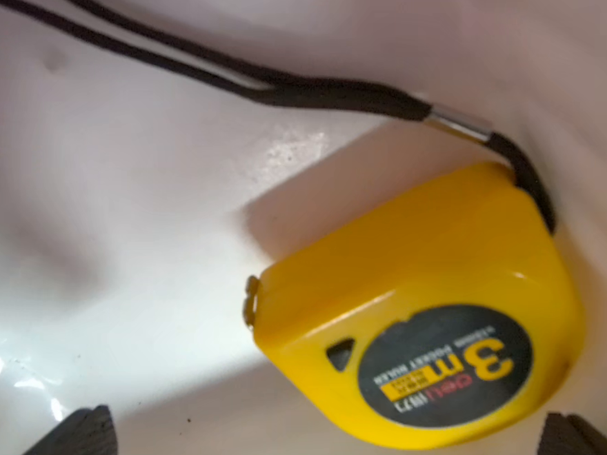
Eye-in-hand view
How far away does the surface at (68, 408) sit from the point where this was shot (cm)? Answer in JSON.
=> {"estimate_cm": 14.3}
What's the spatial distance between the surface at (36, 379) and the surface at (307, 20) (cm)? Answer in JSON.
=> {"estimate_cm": 11.7}
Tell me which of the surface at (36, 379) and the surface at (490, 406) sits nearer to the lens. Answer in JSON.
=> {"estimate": "surface at (490, 406)"}
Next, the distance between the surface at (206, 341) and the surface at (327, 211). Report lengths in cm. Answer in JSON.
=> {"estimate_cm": 5.1}
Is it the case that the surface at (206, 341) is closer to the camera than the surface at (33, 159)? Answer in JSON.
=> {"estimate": false}
